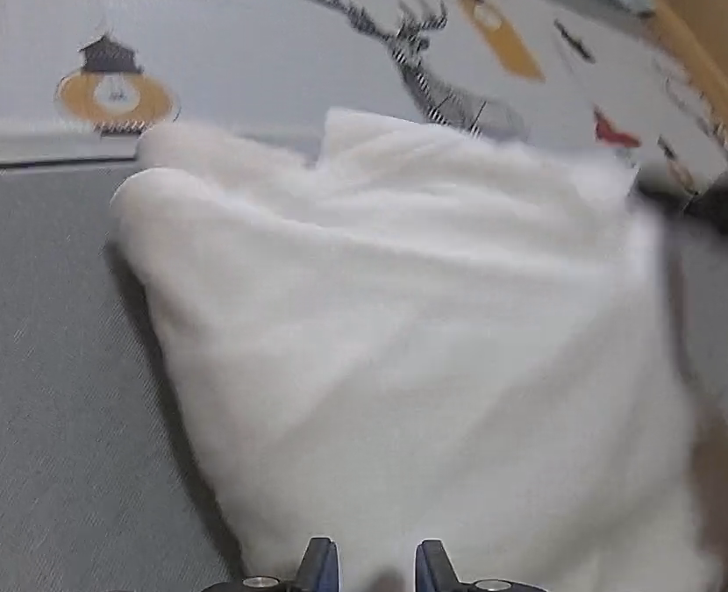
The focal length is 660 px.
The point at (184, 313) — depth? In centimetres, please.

20.3

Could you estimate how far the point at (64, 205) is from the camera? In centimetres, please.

26.1

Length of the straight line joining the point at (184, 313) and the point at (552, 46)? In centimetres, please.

59.4

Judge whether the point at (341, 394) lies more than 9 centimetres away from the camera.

Yes.

